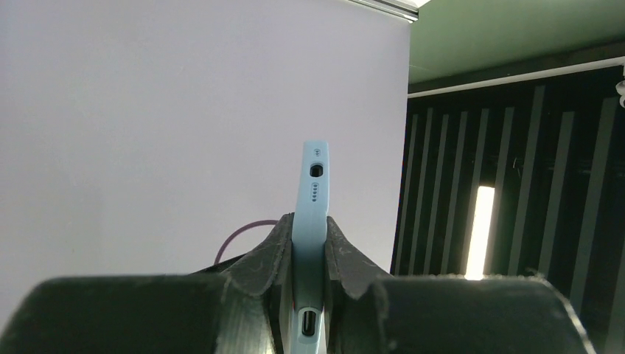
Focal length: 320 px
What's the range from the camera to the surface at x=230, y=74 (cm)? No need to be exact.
The surface at x=230, y=74 sits about 71 cm away.
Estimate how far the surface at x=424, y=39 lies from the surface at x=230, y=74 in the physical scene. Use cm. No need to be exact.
roughly 119 cm
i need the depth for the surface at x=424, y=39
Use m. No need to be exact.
That's 1.54 m.
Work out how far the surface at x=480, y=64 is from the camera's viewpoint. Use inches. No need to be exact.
Its depth is about 67 in.
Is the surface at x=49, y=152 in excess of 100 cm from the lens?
no
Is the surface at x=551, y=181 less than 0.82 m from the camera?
no
